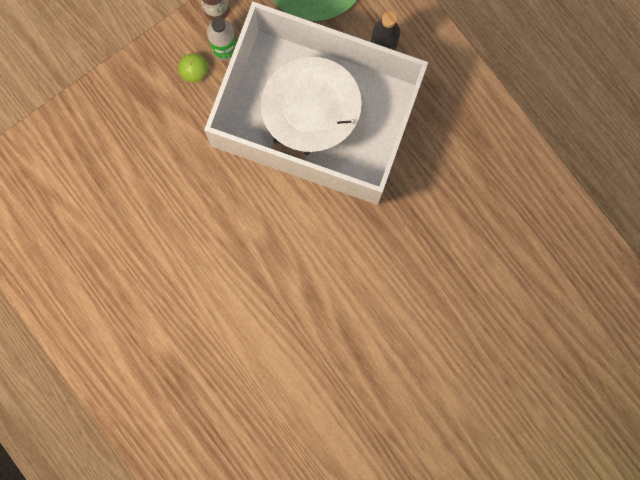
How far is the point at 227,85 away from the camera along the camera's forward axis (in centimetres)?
241.1

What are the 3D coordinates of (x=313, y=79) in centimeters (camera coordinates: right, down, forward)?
(-1.4, -35.4, 247.5)

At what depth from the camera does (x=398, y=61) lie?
2434 mm

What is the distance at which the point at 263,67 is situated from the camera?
2566mm

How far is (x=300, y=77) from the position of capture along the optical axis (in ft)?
8.120

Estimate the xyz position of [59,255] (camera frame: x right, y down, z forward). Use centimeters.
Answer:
(-58.4, 3.5, 251.3)

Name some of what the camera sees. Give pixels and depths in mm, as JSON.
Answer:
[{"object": "bottle", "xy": [221, 38], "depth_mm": 2431}]

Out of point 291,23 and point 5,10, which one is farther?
point 5,10

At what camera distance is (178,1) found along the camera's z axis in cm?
338.6

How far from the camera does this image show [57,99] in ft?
8.387

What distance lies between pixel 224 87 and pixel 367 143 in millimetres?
365

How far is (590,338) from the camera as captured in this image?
2.500 meters

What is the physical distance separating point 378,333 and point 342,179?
0.367 m

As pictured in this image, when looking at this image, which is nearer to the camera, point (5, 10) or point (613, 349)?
point (613, 349)

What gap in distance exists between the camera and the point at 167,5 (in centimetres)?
338.4

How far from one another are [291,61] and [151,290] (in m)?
0.597

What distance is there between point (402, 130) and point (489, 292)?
0.426 m
